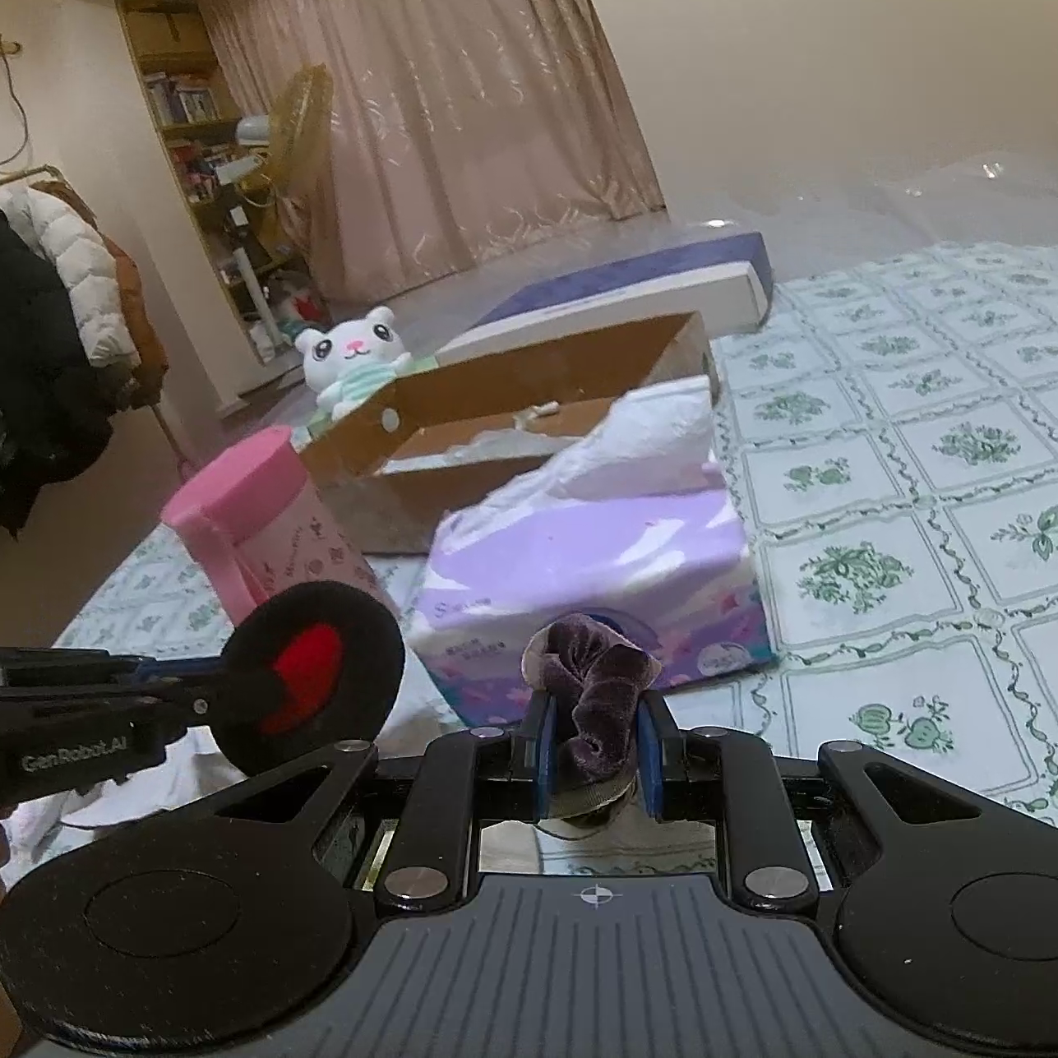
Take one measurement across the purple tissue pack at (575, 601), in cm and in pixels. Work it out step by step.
Real size ≈ 13.4 cm
Edges: (406, 638), (752, 564)
Size in pixels = √((752 - 406)² + (638 - 564)²) = 354 px
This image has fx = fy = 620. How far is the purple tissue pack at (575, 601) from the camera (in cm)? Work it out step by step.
Depth = focal length × real size / size in pixels = 620 × 13.4 / 354 = 23.5 cm
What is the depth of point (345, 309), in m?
2.188
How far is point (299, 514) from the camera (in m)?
0.298
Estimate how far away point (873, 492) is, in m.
0.302
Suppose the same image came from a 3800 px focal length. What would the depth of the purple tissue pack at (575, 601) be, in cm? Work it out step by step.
Depth = focal length × real size / size in pixels = 3800 × 13.4 / 354 = 143.8 cm
